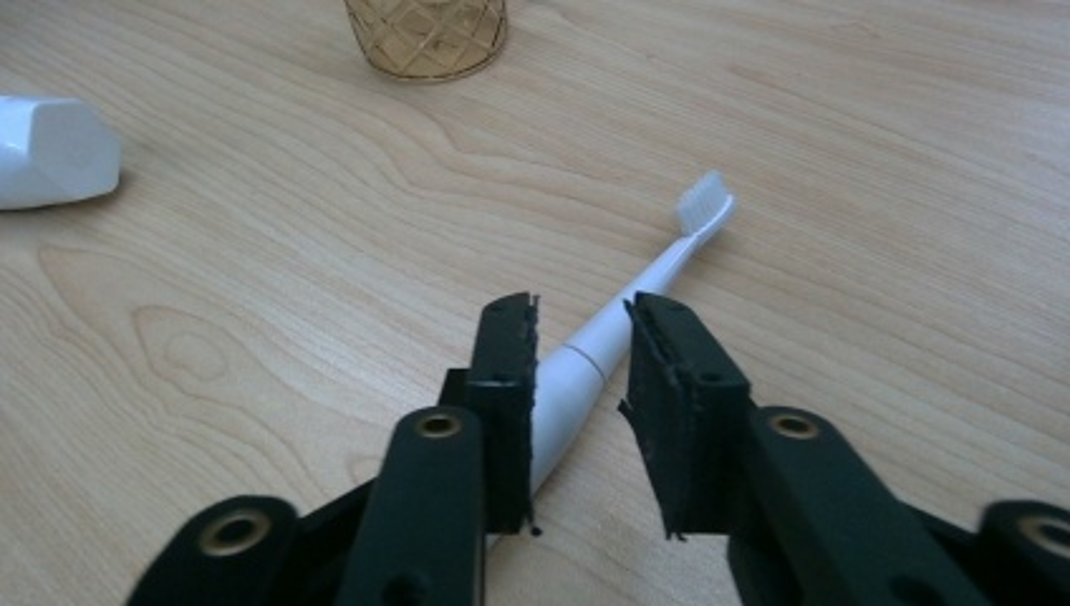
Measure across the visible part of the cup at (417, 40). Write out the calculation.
True span ≈ 6.4 cm
Edge pixels: (359, 40), (503, 40)
Span in pixels = 503 - 359 = 144 px
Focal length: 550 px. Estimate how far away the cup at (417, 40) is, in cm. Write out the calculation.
Distance = focal length * true span / span in pixels = 550 * 6.4 / 144 = 24.4 cm
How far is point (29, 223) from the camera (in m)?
0.21
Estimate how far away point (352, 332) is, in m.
0.17
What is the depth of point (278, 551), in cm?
5.5
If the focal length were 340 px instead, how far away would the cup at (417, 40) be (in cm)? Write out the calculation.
Distance = focal length * true span / span in pixels = 340 * 6.4 / 144 = 15.1 cm
